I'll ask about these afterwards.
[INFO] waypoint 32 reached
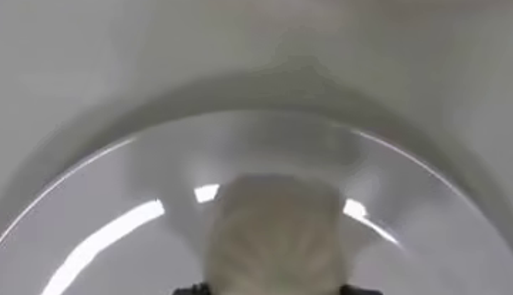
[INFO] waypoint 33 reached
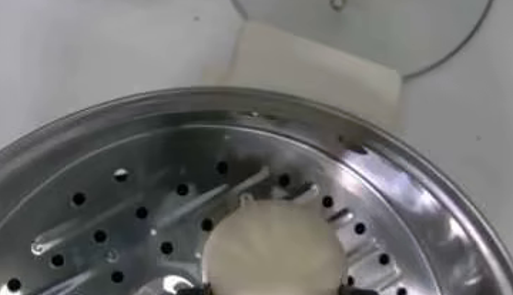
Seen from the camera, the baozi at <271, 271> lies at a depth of 22.6cm.
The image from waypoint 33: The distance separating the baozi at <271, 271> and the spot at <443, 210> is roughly 8.6cm.
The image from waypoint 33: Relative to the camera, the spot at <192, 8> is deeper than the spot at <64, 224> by 18.2cm.
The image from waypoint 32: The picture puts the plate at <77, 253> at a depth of 22.6cm.
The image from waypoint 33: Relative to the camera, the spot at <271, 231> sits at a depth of 23.4cm.
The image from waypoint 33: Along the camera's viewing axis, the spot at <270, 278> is 22.5cm out.
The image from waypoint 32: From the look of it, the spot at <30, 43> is 24.0cm from the camera.
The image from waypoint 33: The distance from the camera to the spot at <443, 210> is 21.5cm.
